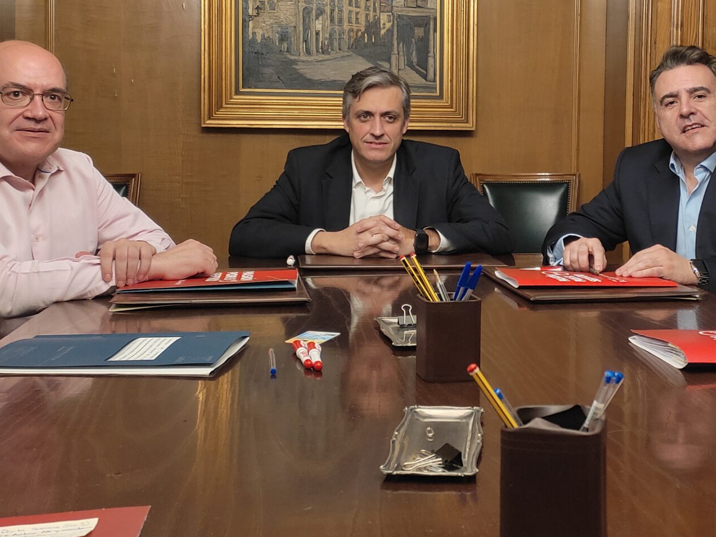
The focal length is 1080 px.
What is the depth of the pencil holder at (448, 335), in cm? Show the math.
Edges: (448, 300), (448, 382)
True span ≈ 10.2 cm
Span in the image = 382 − 300 = 82 px
Depth = focal length × true span ÷ span in the image = 1080 × 10.2 ÷ 82 = 134.3 cm
